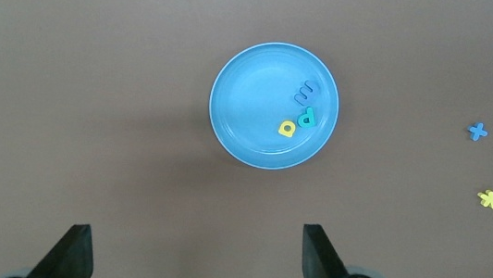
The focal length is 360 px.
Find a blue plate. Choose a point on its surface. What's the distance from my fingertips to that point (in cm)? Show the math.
Where the fingertips would meet: at (198, 232), depth ~ 16.4 cm
Blue plate: at (268, 87), depth ~ 56.0 cm
Forward = object depth - fingertip depth = 56.0 - 16.4 = 39.6 cm
Right of the fingertips ~ 8.4 cm
Down from the fingertips ~ -7.7 cm
Straight-line distance = sqrt(forward**2 + right**2 + down**2) = sqrt(39.6**2 + 8.4**2 + (-7.7)**2) = 41.2 cm
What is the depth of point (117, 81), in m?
0.565
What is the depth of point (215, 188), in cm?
59.4
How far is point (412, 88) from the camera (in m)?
0.565
